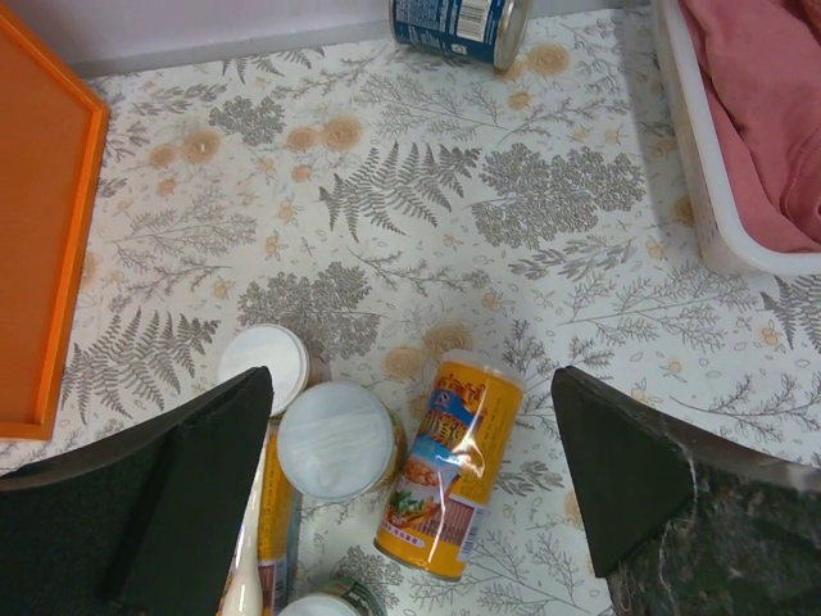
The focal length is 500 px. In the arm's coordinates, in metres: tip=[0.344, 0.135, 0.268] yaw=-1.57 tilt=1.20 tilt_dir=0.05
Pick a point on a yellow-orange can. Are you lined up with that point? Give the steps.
Yellow-orange can: pixel (429, 529)
Spot straight below the gripper: (452, 434)
Error right in the image ≈ -0.017 m
Error up in the image ≈ -0.059 m
Image right, in the arm's axes = (cos(yaw), sin(yaw)) = (cos(-1.57), sin(-1.57)) = (0.001, -1.000)
Image up, in the arm's axes = (-sin(yaw), cos(yaw)) = (1.000, 0.001)
Move = error right × image right + error up × image up = -0.017 × (0.001, -1.000) + (-0.059) × (1.000, 0.001) = (-0.059, 0.017) m
New position = tip + move = (0.344, 0.135) + (-0.059, 0.017) = (0.285, 0.152) m
Distance to move = √((-0.059)² + 0.017²) = 0.061 m
Lined up (within 0.02 m)? 0.061 ≥ 0.02, so no
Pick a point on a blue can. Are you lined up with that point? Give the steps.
Blue can: pixel (482, 31)
Spot straight below the gripper: (452, 434)
Error right in the image ≈ 0.035 m
Error up in the image ≈ 0.343 m
Image right, in the arm's axes = (cos(yaw), sin(yaw)) = (cos(-1.57), sin(-1.57)) = (0.001, -1.000)
Image up, in the arm's axes = (-sin(yaw), cos(yaw)) = (1.000, 0.001)
Move = error right × image right + error up × image up = 0.035 × (0.001, -1.000) + 0.343 × (1.000, 0.001) = (0.343, -0.035) m
New position = tip + move = (0.344, 0.135) + (0.343, -0.035) = (0.687, 0.100) m
Distance to move = √(0.343² + (-0.035)²) = 0.345 m
Lined up (within 0.02 m)? 0.345 ≥ 0.02, so no
